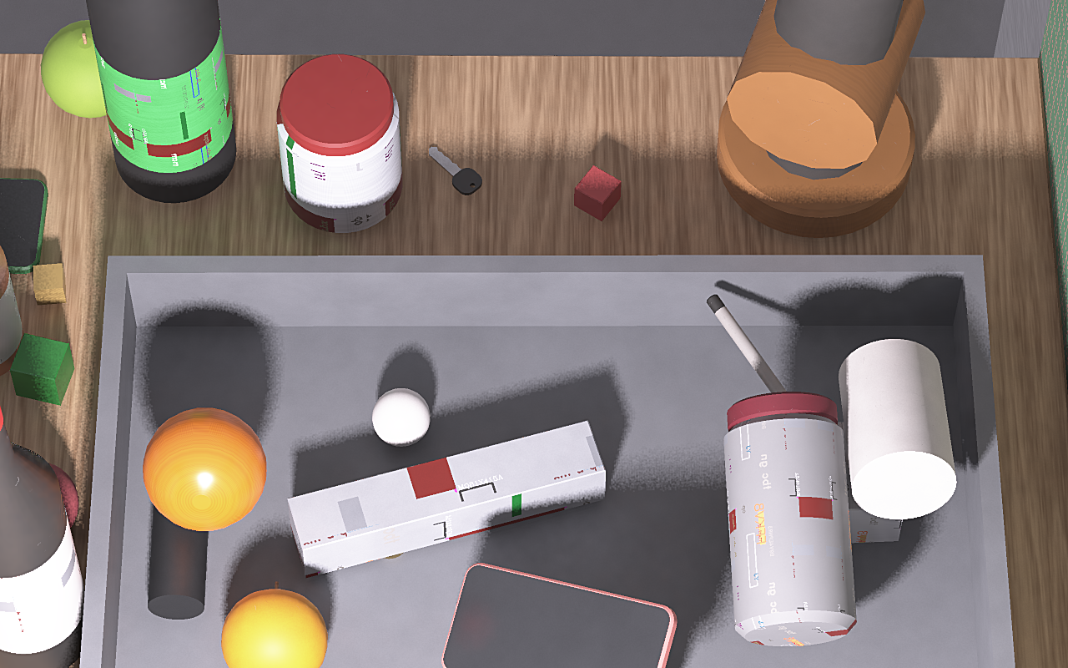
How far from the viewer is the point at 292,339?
246.8 centimetres

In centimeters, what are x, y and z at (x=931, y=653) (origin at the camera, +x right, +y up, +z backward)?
(26.5, -21.2, -234.7)

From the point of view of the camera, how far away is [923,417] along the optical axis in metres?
2.29

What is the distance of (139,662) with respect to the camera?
234.2 centimetres

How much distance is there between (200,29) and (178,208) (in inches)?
7.65

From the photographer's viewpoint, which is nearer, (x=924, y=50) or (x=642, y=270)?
(x=642, y=270)

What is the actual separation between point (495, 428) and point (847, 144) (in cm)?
31.1

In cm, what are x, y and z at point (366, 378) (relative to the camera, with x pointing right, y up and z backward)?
(-11.6, -3.1, -245.2)

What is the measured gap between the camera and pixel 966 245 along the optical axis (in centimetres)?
251.2

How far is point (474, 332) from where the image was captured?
2471 millimetres

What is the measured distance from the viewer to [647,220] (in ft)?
8.27

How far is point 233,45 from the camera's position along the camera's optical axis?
2.92 metres

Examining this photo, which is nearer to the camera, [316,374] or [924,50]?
[316,374]

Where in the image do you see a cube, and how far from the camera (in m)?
(49, 284), 2.470 m

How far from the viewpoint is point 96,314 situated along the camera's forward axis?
2482 millimetres

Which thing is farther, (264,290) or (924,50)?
(924,50)

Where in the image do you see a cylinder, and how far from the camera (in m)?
[176,569], 2.335 m

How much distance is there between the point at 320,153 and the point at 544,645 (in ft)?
1.30

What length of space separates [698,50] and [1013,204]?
46.9cm
